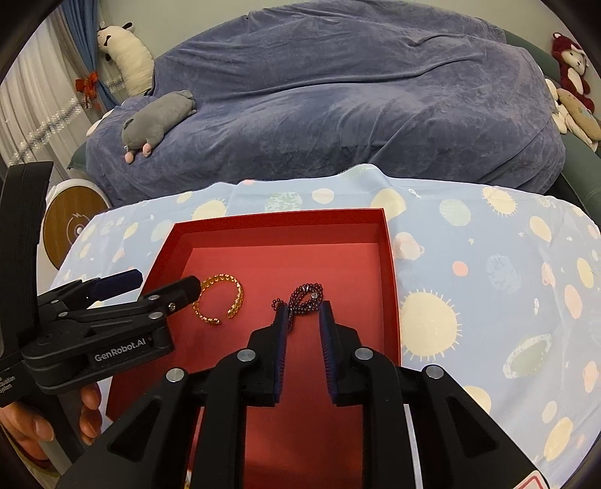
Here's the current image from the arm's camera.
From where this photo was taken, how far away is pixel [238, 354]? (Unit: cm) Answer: 7.6
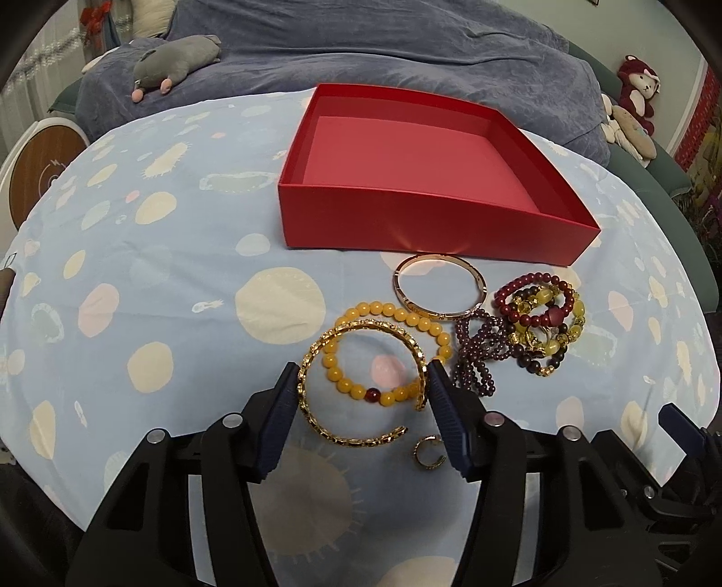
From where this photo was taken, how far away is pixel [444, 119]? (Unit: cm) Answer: 30.9
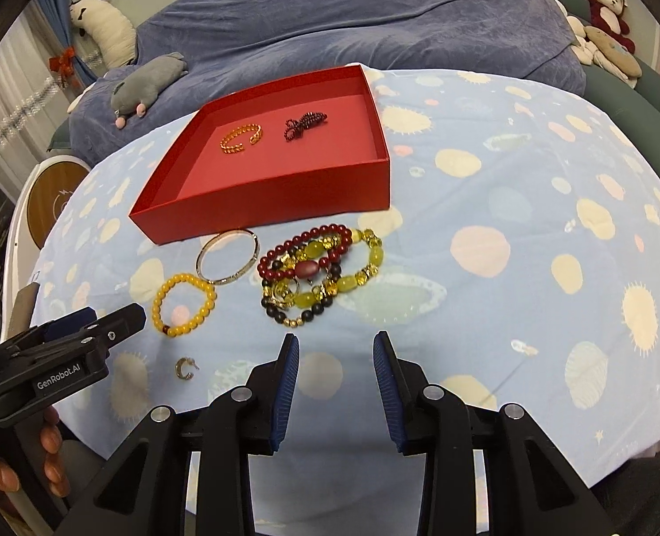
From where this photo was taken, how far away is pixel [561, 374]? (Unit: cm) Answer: 12.1
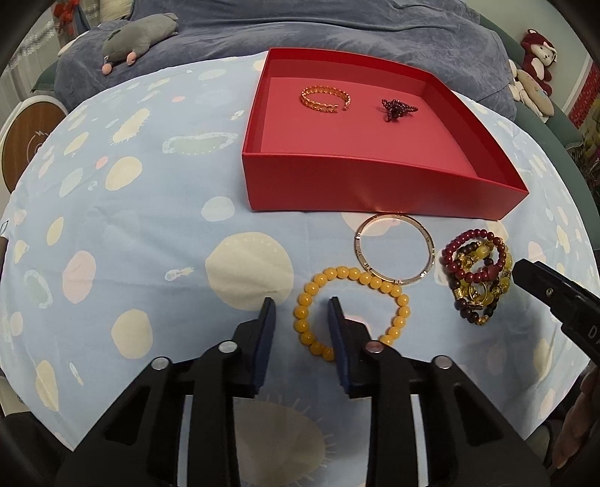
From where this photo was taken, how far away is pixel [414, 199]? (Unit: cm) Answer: 14.5
